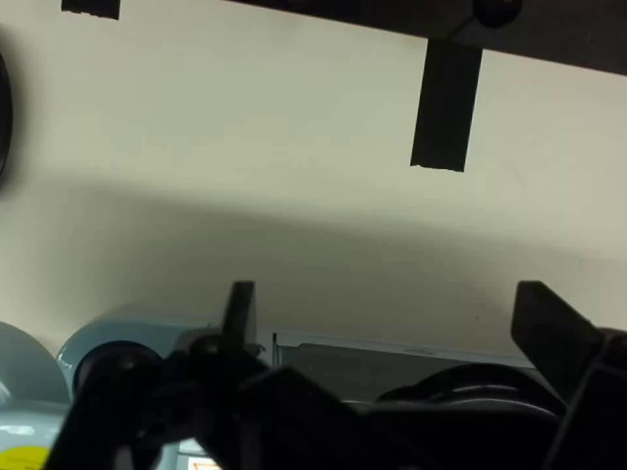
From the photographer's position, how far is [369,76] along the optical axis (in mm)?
428

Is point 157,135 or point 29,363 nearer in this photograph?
point 29,363

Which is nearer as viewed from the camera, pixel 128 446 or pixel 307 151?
pixel 128 446

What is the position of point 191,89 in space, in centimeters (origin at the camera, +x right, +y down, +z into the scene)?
(-10.8, -12.9, 41.8)

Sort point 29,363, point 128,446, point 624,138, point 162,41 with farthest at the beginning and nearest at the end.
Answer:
point 624,138, point 162,41, point 29,363, point 128,446

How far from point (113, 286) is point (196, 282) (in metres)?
0.077

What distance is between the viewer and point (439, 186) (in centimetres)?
44.8

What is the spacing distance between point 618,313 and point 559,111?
203 millimetres

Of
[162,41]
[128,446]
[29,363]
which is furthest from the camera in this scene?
[162,41]

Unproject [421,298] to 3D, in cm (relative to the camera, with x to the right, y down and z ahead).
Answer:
(10.3, 6.1, 46.3)

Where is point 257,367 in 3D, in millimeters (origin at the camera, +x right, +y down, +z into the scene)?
(-12, 29, 104)

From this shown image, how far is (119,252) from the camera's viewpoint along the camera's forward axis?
43.6 centimetres

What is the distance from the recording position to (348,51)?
423 mm

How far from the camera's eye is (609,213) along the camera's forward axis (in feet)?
1.522

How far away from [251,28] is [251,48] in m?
0.017

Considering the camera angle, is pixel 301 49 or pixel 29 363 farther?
pixel 301 49

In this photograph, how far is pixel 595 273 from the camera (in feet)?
1.548

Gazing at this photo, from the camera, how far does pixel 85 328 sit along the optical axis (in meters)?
0.437

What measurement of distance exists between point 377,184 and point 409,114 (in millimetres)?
68

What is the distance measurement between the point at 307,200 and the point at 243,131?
8.5cm

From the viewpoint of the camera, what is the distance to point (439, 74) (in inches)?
17.02

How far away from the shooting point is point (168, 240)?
17.22 inches

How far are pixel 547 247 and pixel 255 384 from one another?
43.8 cm
